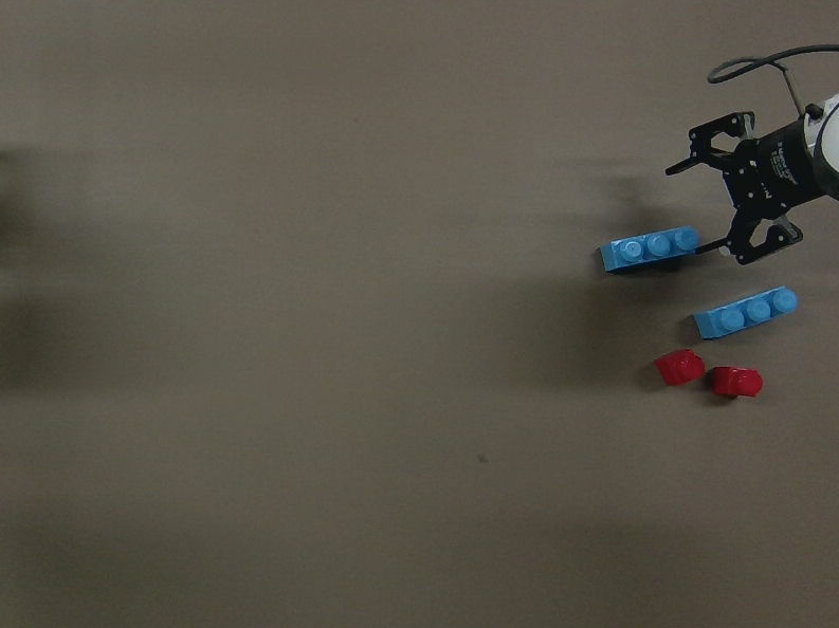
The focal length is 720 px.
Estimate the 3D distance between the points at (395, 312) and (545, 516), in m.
0.288
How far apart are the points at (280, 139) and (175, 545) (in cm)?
48.8
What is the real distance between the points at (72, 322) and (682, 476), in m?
0.732
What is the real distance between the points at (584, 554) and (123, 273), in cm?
62.4
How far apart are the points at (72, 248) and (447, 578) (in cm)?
57.8
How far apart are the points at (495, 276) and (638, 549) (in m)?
0.347
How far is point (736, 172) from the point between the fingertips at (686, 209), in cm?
8.7
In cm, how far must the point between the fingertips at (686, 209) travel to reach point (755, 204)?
9.1
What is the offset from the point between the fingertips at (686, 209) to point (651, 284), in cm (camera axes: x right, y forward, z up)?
-1.7, 5.3, -8.4
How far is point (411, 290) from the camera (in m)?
0.853
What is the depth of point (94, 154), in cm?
87.9
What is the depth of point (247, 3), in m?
0.893
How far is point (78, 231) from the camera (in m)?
0.867
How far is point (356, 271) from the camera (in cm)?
85.5
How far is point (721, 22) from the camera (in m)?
0.889
